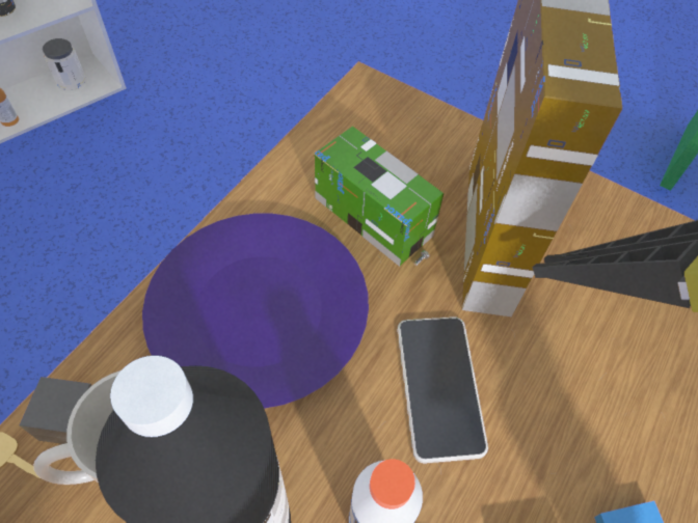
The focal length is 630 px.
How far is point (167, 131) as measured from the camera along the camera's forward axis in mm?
1817

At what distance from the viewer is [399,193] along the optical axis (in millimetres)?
625

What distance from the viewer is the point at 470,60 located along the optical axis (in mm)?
2031

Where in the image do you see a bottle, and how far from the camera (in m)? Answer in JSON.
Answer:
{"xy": [188, 448], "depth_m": 0.285}

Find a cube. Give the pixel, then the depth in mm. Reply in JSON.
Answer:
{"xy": [52, 409], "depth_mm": 533}

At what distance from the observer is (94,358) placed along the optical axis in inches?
23.79

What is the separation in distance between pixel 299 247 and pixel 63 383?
0.831 feet

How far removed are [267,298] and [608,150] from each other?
1519 mm

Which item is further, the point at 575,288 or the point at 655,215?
the point at 655,215

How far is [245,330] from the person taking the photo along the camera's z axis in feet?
2.033

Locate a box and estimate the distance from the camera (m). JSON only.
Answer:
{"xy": [376, 194], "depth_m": 0.623}

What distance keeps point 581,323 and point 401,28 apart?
1.696 metres

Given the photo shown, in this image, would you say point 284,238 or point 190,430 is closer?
point 190,430

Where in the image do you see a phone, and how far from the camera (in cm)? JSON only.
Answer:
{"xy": [440, 390], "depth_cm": 58.7}

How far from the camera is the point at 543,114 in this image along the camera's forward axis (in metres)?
0.409

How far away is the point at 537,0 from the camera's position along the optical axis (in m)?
0.463

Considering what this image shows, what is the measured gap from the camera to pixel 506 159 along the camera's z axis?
0.503m

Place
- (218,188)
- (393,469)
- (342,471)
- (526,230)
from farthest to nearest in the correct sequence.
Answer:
1. (218,188)
2. (342,471)
3. (526,230)
4. (393,469)

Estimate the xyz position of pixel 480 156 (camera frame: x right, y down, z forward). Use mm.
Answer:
(140, -113, 663)

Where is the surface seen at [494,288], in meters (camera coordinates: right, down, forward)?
(0.141, 0.027, 0.599)

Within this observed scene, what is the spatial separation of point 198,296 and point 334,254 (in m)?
0.143
